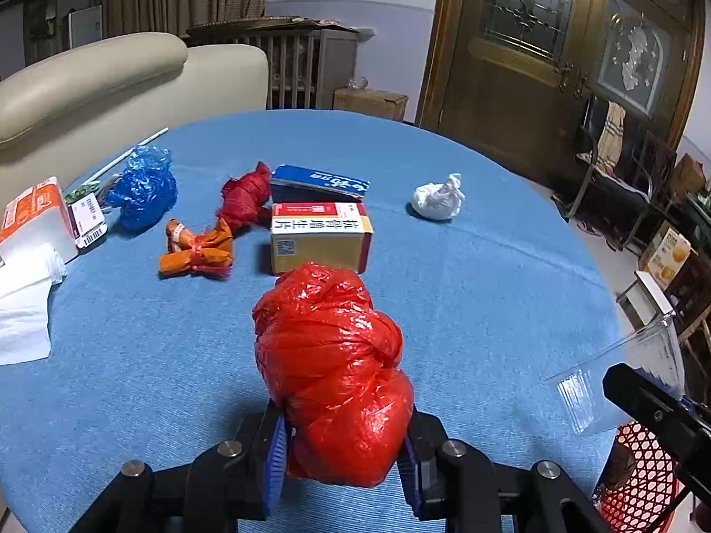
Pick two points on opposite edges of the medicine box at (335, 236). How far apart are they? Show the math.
Real size: about 8.0 cm
Opposite edges: (270, 238), (371, 236)
Size in the image = sqrt((371 - 270)^2 + (238 - 236)^2) = 101 px
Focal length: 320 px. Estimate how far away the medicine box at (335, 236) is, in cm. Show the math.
Distance from the camera = focal length * real size / size in the image = 320 * 8.0 / 101 = 25.3 cm
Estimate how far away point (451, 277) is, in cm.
29.3
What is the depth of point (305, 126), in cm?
56.7
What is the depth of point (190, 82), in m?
0.569
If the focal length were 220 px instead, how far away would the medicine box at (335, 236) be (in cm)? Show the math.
Distance from the camera = focal length * real size / size in the image = 220 * 8.0 / 101 = 17.4 cm
